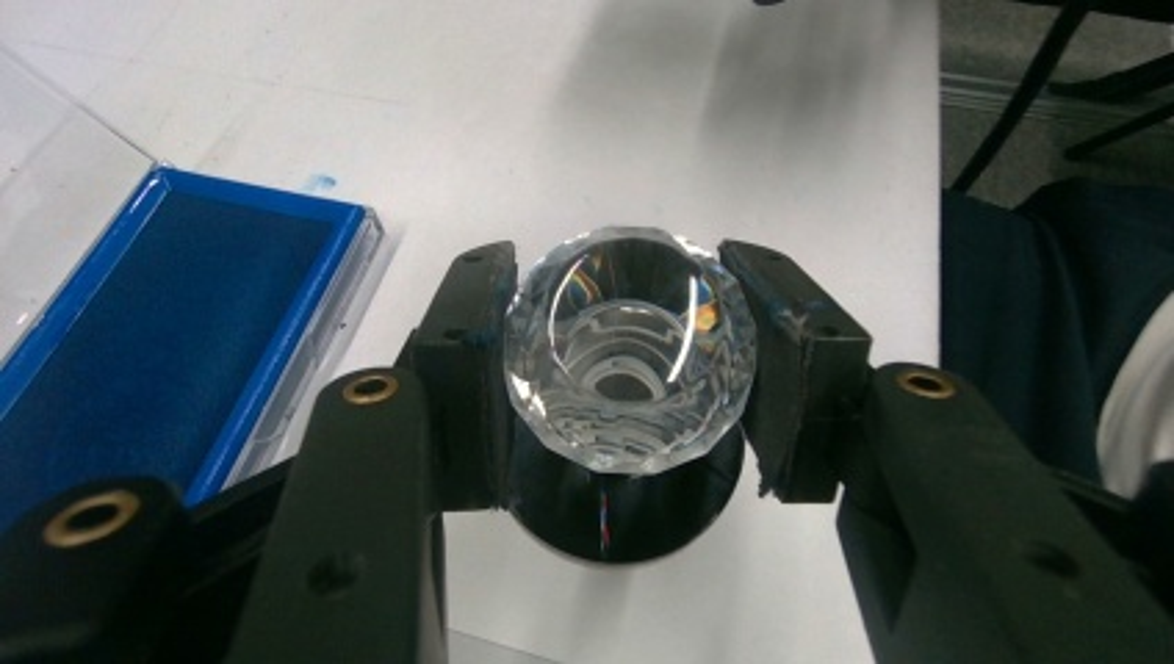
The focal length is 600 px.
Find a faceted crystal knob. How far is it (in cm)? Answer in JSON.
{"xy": [629, 325], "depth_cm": 9.7}
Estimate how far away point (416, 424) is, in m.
0.07
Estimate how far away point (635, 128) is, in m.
0.24
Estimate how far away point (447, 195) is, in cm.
22.6
